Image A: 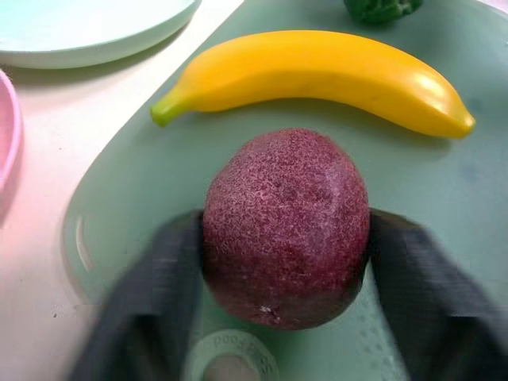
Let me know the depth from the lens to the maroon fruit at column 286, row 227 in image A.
8.2 centimetres.
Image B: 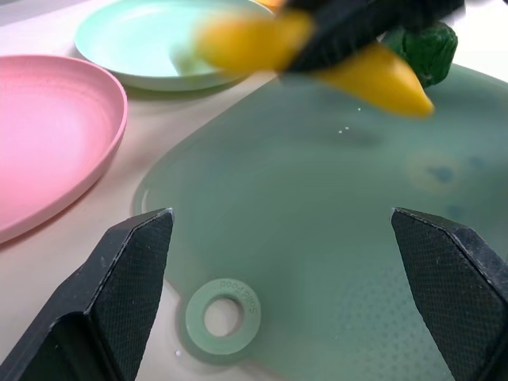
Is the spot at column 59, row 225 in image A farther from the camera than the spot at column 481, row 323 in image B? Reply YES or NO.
YES.
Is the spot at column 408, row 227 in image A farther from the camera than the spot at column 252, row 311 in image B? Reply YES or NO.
NO.
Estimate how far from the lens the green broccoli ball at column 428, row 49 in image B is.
23.2 centimetres.
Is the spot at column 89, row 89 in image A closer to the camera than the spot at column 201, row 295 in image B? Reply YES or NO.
NO.
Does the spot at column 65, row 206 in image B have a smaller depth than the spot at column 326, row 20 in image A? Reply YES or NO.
YES.
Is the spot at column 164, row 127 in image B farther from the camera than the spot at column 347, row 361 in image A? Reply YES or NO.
YES.
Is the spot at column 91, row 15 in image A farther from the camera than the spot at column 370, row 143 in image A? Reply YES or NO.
YES.
